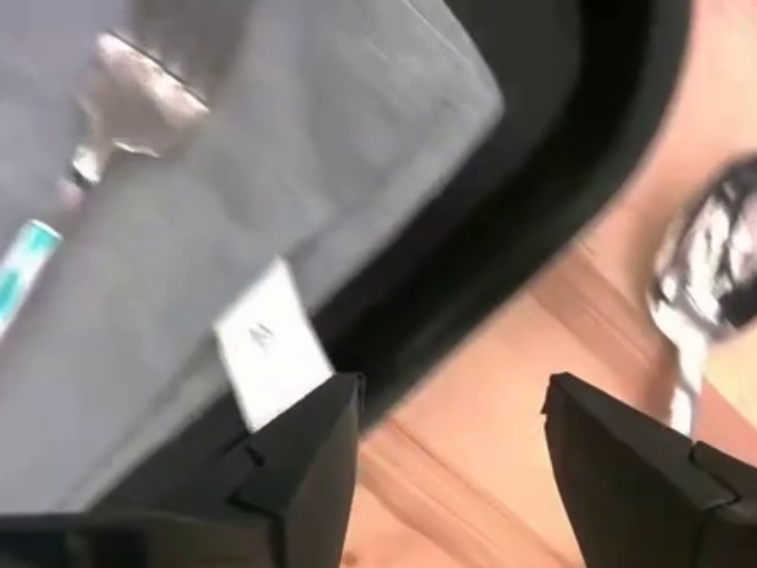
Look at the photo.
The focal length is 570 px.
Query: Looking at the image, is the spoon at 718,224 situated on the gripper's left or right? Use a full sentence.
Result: In the photo, the spoon at 718,224 is found to the right of the gripper.
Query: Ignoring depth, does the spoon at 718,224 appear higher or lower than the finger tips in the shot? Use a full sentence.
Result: The spoon at 718,224 is higher in the shot.
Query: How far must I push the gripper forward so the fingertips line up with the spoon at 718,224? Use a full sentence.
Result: The remaining forward travel before the fingers are even with the spoon at 718,224 is 0.057 metres.
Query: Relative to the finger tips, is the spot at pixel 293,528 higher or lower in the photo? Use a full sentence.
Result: The spot at pixel 293,528 is lower in the photo.
